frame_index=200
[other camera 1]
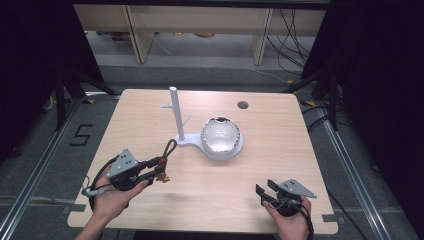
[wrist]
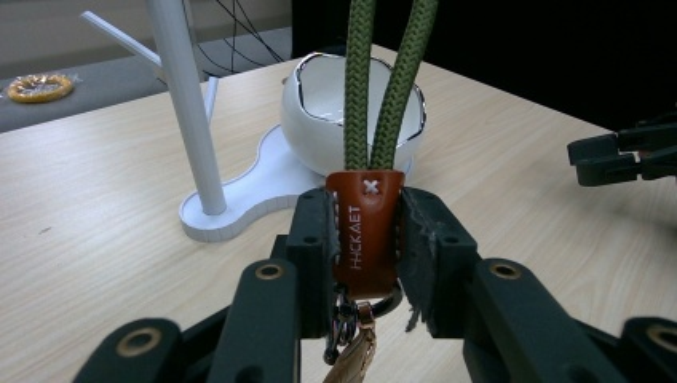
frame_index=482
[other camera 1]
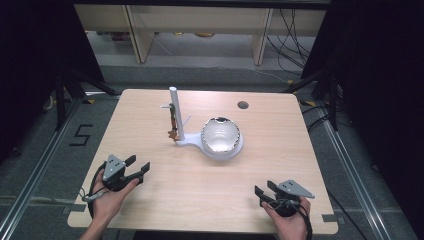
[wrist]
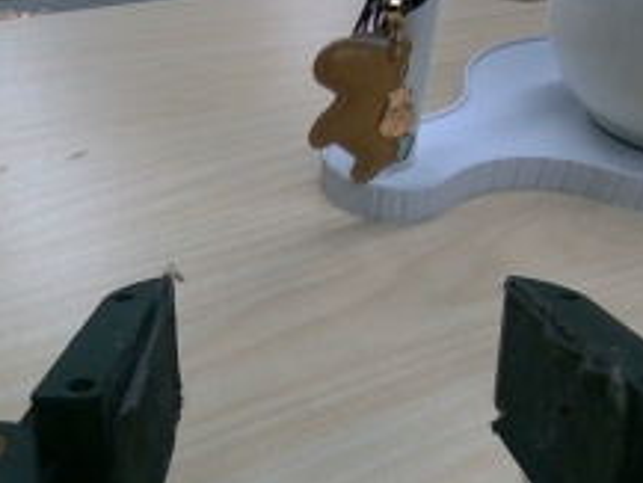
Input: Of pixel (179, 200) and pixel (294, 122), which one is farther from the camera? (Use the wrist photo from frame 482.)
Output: pixel (294, 122)
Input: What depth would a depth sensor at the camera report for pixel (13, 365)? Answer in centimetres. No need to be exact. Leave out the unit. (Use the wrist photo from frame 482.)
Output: 18
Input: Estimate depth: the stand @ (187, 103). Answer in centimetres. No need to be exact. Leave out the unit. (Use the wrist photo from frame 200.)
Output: 23
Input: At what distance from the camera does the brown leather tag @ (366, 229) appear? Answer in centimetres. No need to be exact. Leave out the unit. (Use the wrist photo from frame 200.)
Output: 9
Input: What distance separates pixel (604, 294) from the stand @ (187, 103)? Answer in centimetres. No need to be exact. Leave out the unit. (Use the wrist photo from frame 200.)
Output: 34
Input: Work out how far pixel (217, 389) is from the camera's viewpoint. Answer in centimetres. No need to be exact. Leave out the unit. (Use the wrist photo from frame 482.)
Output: 18
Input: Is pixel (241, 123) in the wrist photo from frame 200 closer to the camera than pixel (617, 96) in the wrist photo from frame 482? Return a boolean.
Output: False
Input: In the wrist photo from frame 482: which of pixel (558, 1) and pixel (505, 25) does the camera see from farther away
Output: pixel (505, 25)
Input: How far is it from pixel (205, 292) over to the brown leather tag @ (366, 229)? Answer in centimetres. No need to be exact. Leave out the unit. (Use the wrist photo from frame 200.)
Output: 20
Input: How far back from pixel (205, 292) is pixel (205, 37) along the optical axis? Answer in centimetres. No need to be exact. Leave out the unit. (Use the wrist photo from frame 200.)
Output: 132
